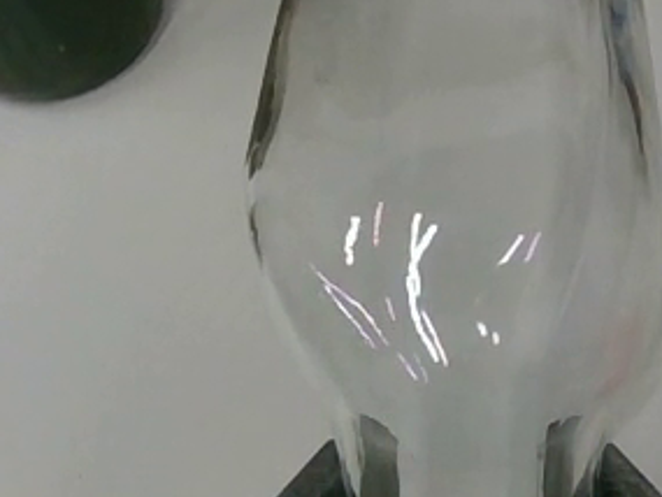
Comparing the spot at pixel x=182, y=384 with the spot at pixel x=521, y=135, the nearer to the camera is the spot at pixel x=521, y=135.
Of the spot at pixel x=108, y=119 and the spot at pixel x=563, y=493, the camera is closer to the spot at pixel x=563, y=493.
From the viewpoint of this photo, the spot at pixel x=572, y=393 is 12.0cm away.
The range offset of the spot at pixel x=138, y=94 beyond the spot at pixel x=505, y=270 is 20.3cm.
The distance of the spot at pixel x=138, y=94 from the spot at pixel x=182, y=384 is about 10.1cm.
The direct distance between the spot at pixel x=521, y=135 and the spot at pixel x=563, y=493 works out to 4.6cm.
